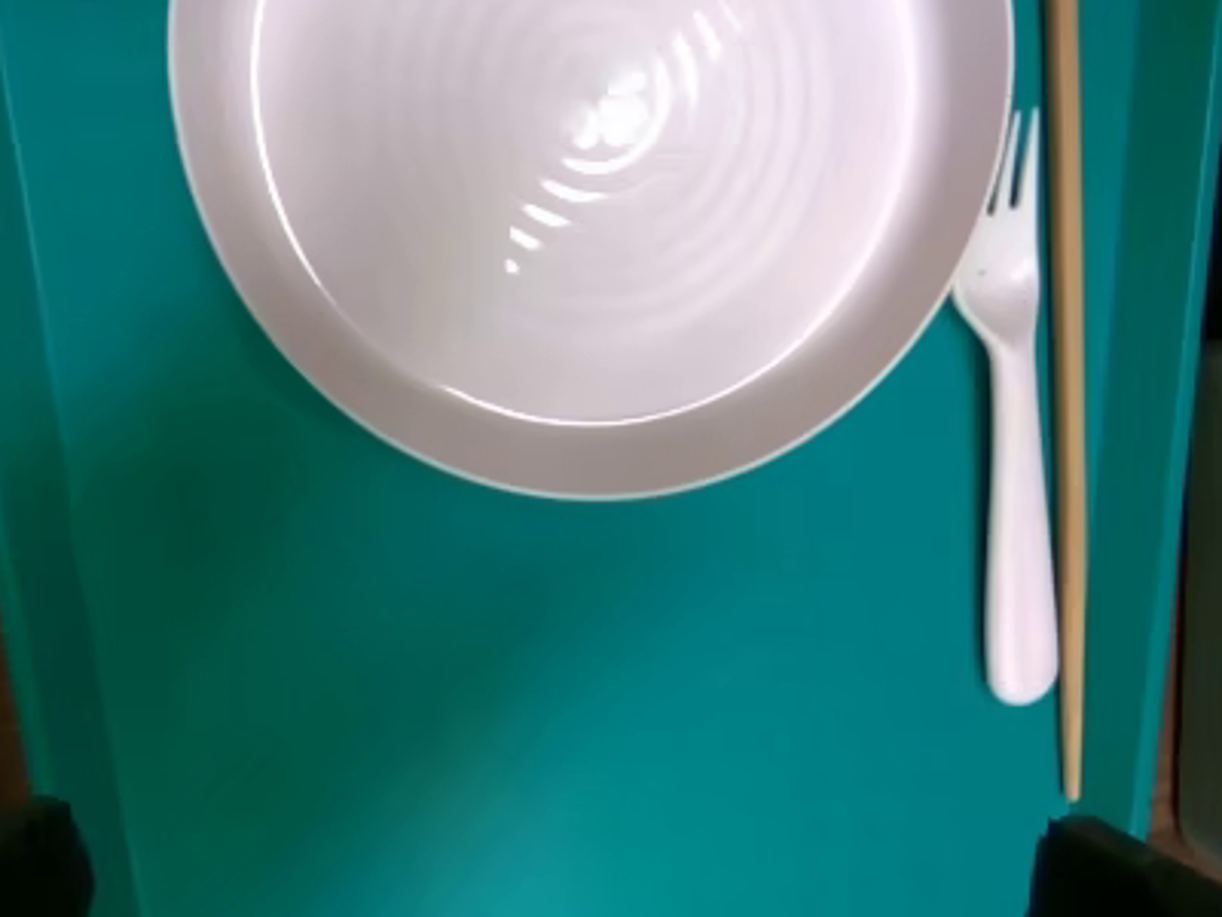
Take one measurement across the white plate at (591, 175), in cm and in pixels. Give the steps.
Physical size ≈ 17.6 cm
Opposite edges: (206, 223), (973, 223)
Apparent size = 973 − 206 = 767 px
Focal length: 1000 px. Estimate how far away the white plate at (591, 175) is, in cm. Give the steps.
Distance = focal length × physical size / apparent size = 1000 × 17.6 / 767 = 22.9 cm
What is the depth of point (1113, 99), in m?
0.249
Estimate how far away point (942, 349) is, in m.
0.260
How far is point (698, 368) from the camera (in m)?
0.249
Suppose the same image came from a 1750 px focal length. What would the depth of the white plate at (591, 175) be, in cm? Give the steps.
Distance = focal length × physical size / apparent size = 1750 × 17.6 / 767 = 40.2 cm
